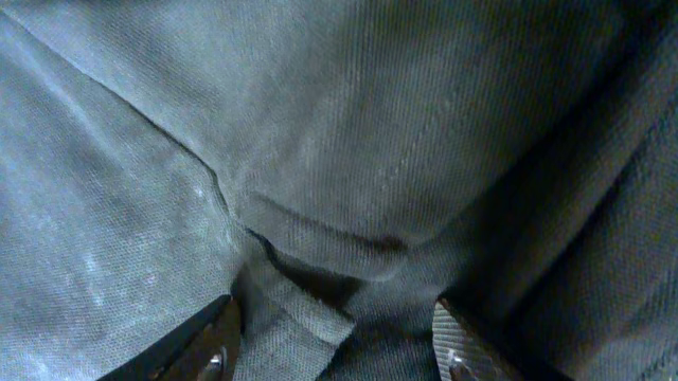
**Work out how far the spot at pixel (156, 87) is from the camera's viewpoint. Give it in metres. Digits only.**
0.091

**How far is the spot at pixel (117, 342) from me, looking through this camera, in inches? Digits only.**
4.3

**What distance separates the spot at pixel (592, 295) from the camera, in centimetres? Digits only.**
7.7

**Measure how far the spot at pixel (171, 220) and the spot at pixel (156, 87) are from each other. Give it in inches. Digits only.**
1.5

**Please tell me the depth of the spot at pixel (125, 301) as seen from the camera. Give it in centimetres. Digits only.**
10.6

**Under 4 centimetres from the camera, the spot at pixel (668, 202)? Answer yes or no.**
No.

